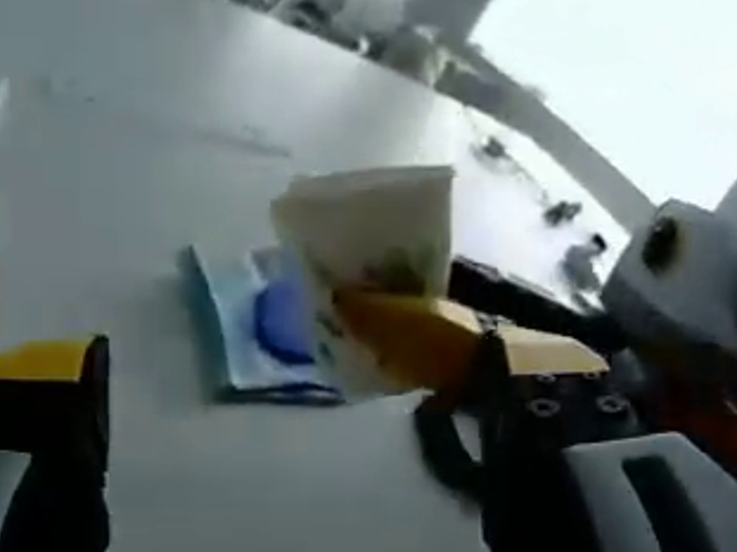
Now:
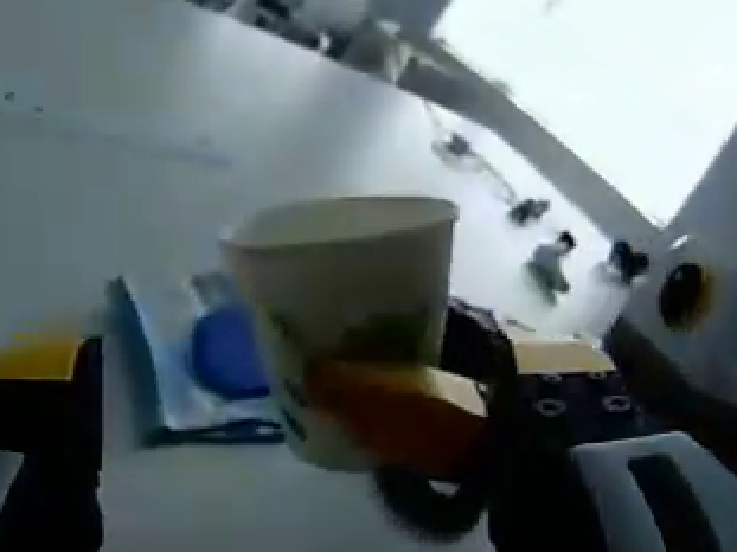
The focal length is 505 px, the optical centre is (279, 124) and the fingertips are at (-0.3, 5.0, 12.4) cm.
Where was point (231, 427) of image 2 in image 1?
[287, 389]
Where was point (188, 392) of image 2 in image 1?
[251, 354]
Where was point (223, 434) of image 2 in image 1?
[281, 395]
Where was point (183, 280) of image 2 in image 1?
[244, 256]
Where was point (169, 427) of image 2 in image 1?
[235, 385]
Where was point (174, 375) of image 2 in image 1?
[238, 337]
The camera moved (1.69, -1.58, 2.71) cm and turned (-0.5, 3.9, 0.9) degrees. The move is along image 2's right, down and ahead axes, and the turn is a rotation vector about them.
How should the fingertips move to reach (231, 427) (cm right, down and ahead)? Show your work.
Same point in image 1: (287, 389)
Lens distortion: too large to triangulate
Depth ≈ 25.9 cm
Right of the camera ≈ -2.9 cm
Down from the camera ≈ 17.9 cm
From the fingertips = (right, down, depth) - fingertips = (-2.9, 17.9, 25.9) - (-0.3, 5.0, 12.4) = (-2.6, 12.9, 13.5) cm
If I closed now, would that point be between the fingertips? no
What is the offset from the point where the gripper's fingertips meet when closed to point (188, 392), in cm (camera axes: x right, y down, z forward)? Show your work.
Same point in image 1: (251, 354)
Lens distortion: too large to triangulate
Depth ≈ 26.7 cm
Right of the camera ≈ -5.4 cm
Down from the camera ≈ 15.9 cm
From the fingertips = (right, down, depth) - fingertips = (-5.4, 15.9, 26.7) - (-0.3, 5.0, 12.4) = (-5.1, 10.9, 14.3) cm
If I closed now, would that point be between the fingertips? no
